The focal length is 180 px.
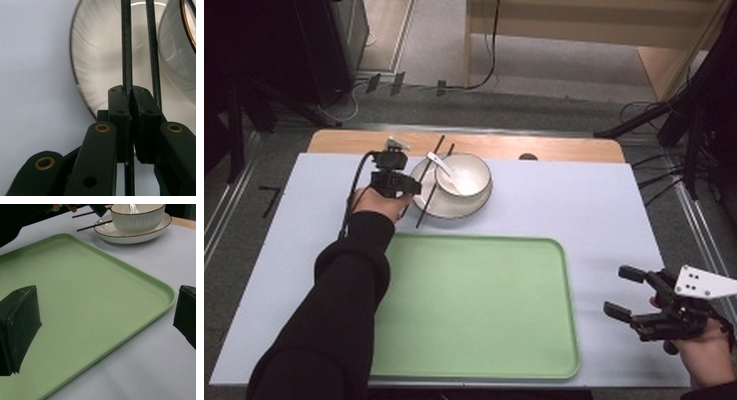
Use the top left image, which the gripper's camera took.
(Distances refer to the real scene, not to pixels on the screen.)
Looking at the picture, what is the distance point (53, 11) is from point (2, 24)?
0.045 metres

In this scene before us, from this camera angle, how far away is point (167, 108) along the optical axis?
152 mm

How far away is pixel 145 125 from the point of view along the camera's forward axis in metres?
0.076

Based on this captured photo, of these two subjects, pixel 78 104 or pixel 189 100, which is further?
pixel 78 104

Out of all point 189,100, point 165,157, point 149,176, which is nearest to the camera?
point 165,157

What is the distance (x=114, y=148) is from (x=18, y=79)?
11.3 centimetres

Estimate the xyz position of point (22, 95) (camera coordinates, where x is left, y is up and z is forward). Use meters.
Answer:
(0.059, 0.002, 0.142)

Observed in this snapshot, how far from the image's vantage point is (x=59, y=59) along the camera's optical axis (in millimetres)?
154

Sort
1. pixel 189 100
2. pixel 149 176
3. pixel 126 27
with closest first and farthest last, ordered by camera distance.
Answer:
pixel 126 27 < pixel 189 100 < pixel 149 176

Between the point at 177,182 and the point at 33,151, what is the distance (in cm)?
10.5

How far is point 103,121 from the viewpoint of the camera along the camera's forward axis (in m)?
0.085

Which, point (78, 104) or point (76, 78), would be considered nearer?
point (76, 78)

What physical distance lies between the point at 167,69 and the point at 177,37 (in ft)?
0.068

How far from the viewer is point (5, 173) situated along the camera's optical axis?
0.419 ft

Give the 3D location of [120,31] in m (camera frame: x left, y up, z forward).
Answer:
(-0.021, 0.061, 0.161)

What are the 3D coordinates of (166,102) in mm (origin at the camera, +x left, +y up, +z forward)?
(-61, -4, 153)

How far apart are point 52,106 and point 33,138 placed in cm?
2.8

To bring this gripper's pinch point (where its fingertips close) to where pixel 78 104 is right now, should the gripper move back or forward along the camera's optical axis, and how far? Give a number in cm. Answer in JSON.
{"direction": "forward", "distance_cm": 3.6}

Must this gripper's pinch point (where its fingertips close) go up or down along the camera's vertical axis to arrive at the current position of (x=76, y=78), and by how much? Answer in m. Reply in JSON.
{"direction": "up", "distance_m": 0.019}

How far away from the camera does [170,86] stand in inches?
6.22

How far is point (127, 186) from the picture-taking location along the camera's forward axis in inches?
3.57

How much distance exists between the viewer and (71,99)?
0.148 metres

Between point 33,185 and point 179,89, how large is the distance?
110 mm

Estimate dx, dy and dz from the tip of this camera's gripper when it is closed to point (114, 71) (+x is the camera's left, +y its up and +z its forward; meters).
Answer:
(0.003, 0.029, 0.041)

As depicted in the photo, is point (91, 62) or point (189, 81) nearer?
point (189, 81)

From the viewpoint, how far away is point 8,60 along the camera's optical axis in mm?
146

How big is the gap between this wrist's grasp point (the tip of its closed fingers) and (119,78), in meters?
0.047
